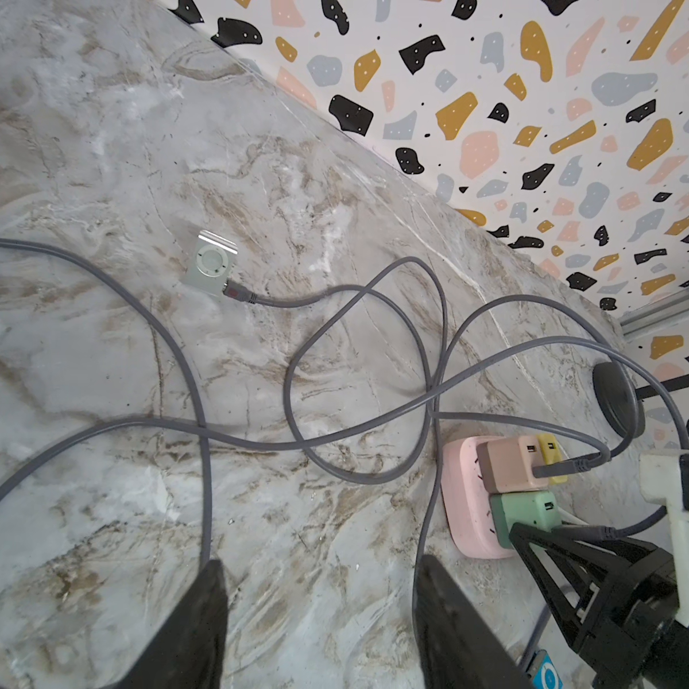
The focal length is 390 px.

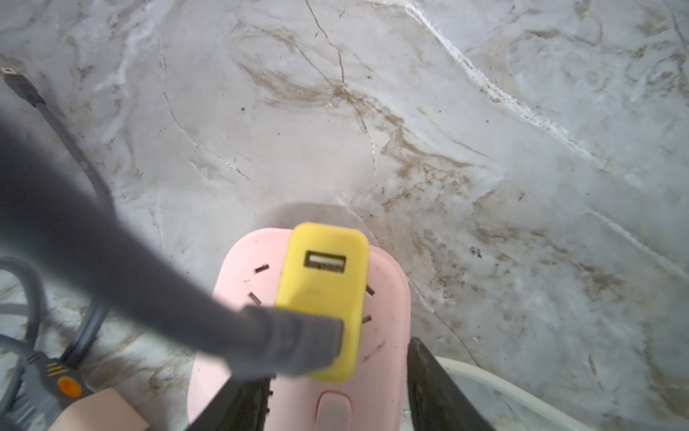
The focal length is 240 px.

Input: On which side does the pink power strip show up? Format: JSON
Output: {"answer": "left"}
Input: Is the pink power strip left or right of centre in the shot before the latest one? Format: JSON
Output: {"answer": "right"}
